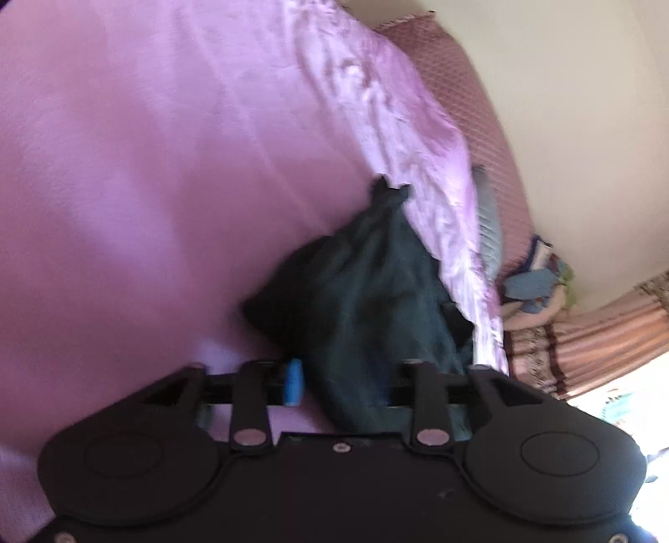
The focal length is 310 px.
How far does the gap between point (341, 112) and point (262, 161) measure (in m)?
0.245

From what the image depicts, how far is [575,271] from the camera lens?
2112mm

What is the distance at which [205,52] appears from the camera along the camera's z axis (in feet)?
0.481

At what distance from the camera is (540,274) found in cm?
199.9

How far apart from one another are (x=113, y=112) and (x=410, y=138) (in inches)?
39.84

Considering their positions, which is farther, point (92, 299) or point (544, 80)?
point (544, 80)

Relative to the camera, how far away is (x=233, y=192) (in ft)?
0.509

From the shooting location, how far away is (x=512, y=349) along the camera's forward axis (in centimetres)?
189.4

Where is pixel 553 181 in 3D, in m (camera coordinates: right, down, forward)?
(1.562, -0.669, 1.838)

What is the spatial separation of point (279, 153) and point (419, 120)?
121.2 centimetres

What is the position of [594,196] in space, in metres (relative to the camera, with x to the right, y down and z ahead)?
(1.942, -0.576, 1.754)

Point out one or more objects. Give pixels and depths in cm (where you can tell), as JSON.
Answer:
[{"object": "small dark garment", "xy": [368, 300]}, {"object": "pink bedspread", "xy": [146, 166], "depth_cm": 10.8}, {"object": "striped cloth", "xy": [586, 338], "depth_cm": 163.7}]

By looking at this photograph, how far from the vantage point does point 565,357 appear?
163.3 centimetres

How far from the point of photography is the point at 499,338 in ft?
4.645

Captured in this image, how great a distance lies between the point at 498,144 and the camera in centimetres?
171.3

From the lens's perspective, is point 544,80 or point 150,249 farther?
point 544,80

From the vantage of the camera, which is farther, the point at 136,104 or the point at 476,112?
the point at 476,112

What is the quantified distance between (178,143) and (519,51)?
7.701 ft
